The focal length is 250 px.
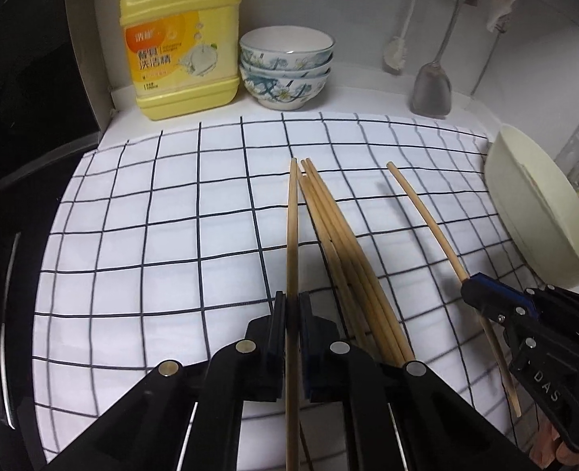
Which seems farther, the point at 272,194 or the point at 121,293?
the point at 272,194

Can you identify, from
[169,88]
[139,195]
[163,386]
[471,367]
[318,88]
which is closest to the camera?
[163,386]

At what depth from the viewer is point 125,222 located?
0.601ft

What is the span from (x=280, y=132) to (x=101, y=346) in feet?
0.856

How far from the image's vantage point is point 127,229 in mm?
180

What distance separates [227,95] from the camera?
278 mm

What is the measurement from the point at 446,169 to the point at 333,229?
0.678 feet

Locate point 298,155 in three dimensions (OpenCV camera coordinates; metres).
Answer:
(0.010, -0.081, 0.243)

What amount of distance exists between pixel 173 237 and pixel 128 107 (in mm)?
280

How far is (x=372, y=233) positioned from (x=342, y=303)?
0.070m

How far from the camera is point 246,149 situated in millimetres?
238

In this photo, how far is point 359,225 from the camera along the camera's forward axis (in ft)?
0.677

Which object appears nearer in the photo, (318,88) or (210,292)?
(210,292)

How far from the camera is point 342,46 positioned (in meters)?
0.306

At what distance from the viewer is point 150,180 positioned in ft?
0.682

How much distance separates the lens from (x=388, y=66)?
0.341 meters

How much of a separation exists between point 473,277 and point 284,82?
10.33 inches

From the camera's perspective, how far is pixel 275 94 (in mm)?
258

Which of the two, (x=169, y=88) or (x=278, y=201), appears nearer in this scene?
(x=278, y=201)

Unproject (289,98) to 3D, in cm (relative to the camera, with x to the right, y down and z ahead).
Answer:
(0.0, -16.3, 26.4)

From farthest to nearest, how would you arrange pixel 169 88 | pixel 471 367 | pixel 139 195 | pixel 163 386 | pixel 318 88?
pixel 318 88 > pixel 169 88 > pixel 139 195 > pixel 471 367 > pixel 163 386

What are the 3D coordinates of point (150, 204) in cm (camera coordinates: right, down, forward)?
(-12.5, -2.8, 19.5)

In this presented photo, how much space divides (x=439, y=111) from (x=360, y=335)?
1.329 feet
